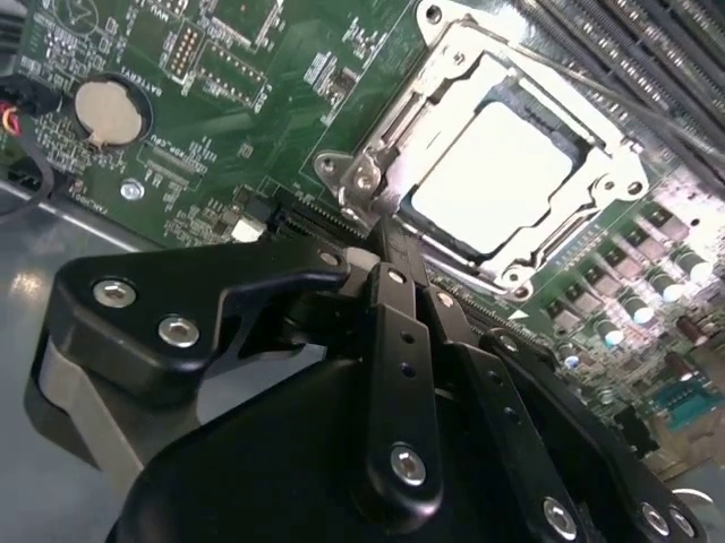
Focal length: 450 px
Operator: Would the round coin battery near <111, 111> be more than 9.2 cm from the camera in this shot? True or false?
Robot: True
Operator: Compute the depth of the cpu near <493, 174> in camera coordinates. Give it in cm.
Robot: Roughly 14.8 cm.
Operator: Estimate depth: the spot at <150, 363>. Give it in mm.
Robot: Estimated at 65 mm.
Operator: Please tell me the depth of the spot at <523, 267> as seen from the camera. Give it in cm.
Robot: Looks like 17.2 cm.
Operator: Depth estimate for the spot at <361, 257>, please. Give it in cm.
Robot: It's roughly 13.2 cm from the lens.
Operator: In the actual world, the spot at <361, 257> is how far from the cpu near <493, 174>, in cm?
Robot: 5.4 cm
